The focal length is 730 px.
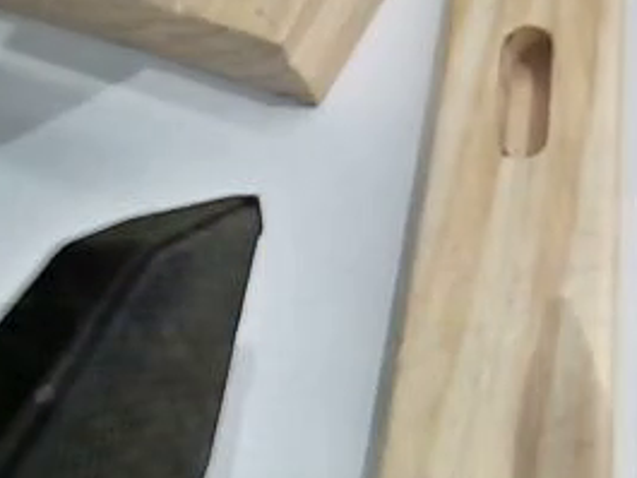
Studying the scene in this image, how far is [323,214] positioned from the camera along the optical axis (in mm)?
156

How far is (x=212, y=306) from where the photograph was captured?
9.0cm

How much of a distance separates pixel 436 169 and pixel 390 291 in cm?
2.7

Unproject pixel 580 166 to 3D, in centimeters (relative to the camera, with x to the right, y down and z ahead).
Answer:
(4.7, -1.3, 12.6)

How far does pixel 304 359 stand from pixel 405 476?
0.036 meters

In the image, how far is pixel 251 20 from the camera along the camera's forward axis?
6.03 inches

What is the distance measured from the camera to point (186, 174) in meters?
0.170

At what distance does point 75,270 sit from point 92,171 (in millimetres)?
108

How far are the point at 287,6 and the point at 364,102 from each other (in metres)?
0.028

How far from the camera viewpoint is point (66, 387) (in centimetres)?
6.3

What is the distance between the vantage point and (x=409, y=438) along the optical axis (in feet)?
0.386

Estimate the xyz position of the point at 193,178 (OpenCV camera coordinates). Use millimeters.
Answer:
(-28, -14, 169)

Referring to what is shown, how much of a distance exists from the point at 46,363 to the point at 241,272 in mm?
37

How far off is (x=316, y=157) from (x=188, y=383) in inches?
3.45

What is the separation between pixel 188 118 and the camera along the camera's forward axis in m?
0.177

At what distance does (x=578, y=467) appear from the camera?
108 mm

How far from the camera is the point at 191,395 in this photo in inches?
3.30

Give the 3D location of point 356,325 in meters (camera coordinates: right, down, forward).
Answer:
(0.008, 0.017, 0.144)
